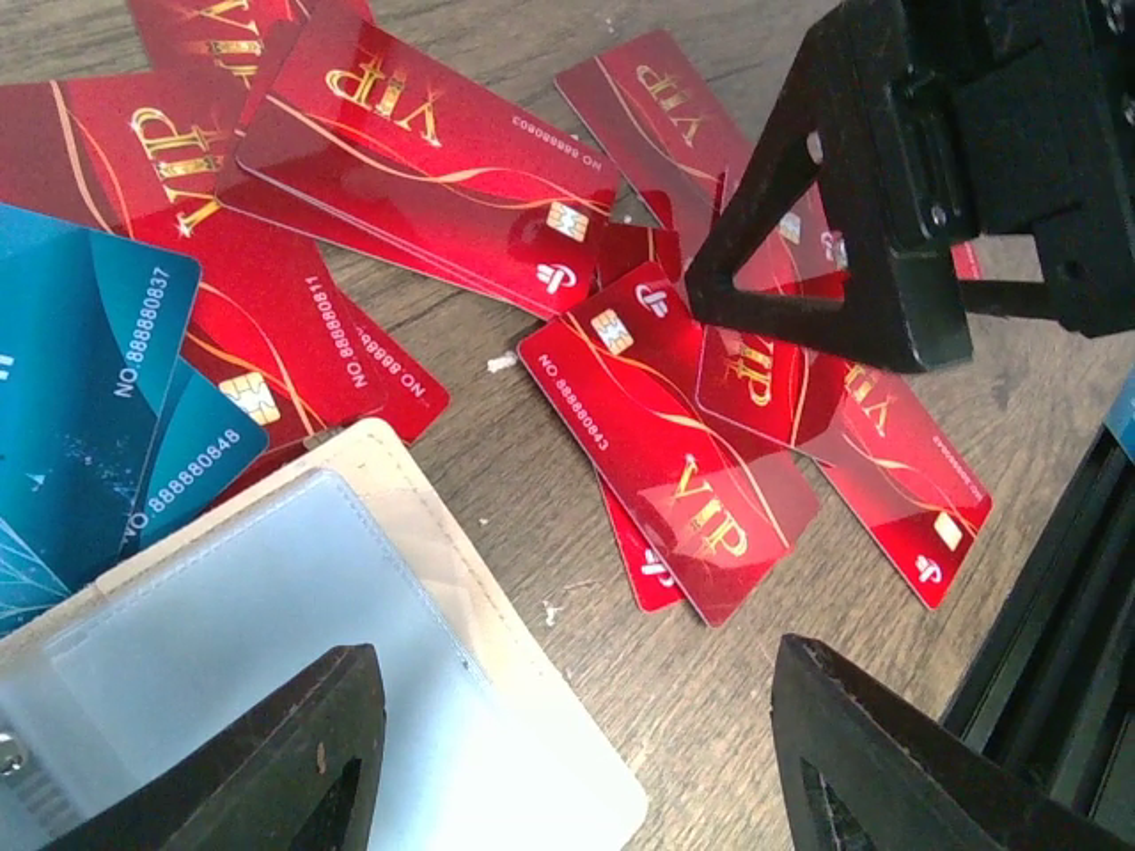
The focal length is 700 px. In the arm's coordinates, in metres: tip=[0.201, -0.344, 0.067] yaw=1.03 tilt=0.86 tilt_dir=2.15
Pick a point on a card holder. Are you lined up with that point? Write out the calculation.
Card holder: at (447, 741)
Where the gripper would land if lowered straight down: (467, 677)
Gap right in the image: about -0.003 m
Gap up in the image: about -0.012 m
Image right, in the arm's axes = (cos(yaw), sin(yaw)) = (cos(1.03), sin(1.03)) = (0.515, 0.857)
Image up, in the arm's axes = (-sin(yaw), cos(yaw)) = (-0.857, 0.515)
Move = gap right * image right + gap up * image up = -0.003 * (0.515, 0.857) + (-0.012) * (-0.857, 0.515) = (0.009, -0.009) m
Target = tip + move = (0.201, -0.344) + (0.009, -0.009) = (0.210, -0.353) m
Distance to move = sqrt(0.009^2 + (-0.009)^2) = 0.013 m
Lined up (within 0.02 m)? 0.013 < 0.02, so yes
